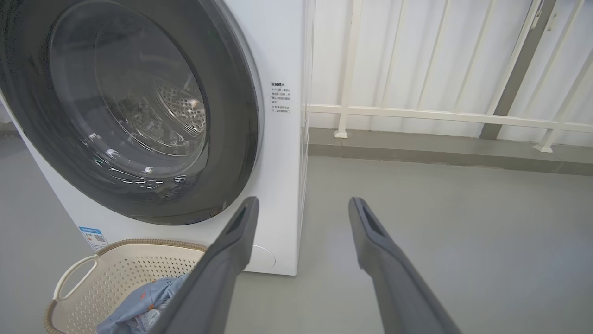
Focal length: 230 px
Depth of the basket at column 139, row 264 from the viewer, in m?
0.556 m

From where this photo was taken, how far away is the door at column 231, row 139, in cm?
35.1 cm

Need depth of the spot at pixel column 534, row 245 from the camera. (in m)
0.684 m

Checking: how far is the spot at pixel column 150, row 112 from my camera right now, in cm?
44.5 cm

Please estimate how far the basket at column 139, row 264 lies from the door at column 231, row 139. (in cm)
45.3 cm

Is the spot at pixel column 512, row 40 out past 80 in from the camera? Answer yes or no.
no

